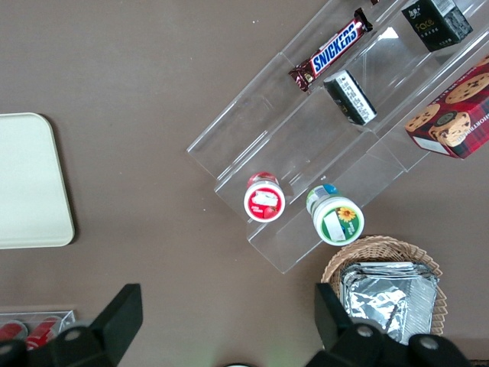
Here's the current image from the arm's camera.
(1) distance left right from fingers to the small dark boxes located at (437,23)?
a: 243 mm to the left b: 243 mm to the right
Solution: b
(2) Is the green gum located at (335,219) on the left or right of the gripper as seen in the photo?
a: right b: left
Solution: a
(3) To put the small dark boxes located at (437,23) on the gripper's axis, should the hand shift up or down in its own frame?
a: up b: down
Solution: a
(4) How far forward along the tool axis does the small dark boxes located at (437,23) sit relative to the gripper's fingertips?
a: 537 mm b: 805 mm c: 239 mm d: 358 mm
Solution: c
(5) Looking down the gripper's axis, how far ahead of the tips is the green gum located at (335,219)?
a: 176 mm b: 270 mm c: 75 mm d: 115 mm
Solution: a
